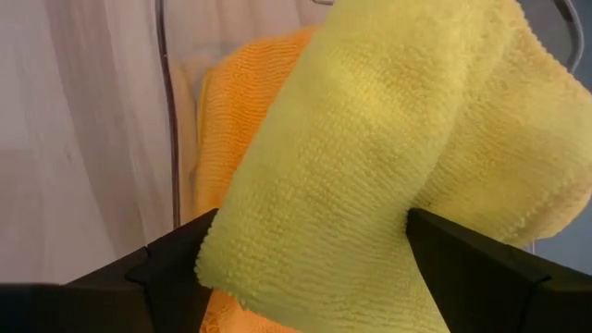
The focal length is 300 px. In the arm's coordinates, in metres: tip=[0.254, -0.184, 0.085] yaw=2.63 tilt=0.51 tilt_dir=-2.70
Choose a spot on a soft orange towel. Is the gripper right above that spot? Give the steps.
Soft orange towel: at (235, 120)
Going straight down, the gripper lands at: (266, 202)
Error right in the image ≈ -0.027 m
Error up in the image ≈ 0.042 m
Image right, in the arm's axes = (cos(yaw), sin(yaw)) = (cos(2.63), sin(2.63)) = (-0.872, 0.490)
Image up, in the arm's axes = (-sin(yaw), cos(yaw)) = (-0.490, -0.872)
Move = error right × image right + error up × image up = -0.027 × (-0.872, 0.490) + 0.042 × (-0.490, -0.872) = (0.003, -0.050) m
Goal = tip + move = (0.254, -0.184) + (0.003, -0.050) = (0.257, -0.234) m
Length of the move = √(0.003² + (-0.050)²) = 0.050 m
Lined up (within 0.02 m)? 0.050 ≥ 0.02, so no
